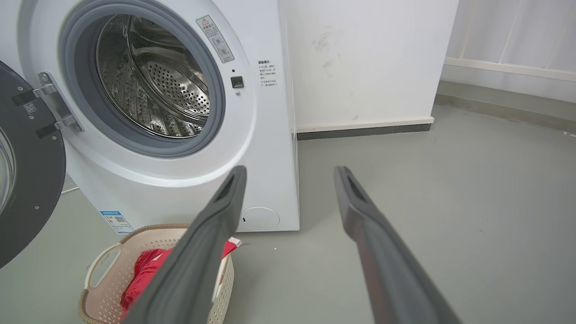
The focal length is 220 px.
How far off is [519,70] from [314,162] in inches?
50.48

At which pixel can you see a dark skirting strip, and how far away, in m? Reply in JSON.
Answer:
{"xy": [365, 132], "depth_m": 1.129}

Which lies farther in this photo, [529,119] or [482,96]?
[482,96]

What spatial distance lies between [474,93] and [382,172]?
0.968m

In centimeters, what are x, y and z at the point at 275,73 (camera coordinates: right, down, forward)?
(-2.0, -15.7, 40.6)

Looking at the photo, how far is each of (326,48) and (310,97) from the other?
0.216m

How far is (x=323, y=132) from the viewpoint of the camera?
1134 mm

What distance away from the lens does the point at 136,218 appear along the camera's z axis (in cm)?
66.9

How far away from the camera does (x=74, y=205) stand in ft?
3.034

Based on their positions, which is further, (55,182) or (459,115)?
(459,115)

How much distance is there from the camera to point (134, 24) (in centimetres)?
69.3

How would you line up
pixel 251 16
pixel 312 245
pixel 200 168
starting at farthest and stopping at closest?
pixel 312 245, pixel 200 168, pixel 251 16

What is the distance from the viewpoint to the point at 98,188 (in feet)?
1.979

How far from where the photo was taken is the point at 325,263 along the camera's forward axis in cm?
61.6

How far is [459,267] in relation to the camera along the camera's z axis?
56.8 cm

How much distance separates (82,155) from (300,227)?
628mm

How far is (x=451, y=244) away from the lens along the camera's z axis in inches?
24.47

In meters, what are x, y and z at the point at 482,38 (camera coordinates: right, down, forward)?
(1.126, -0.698, 1.218)
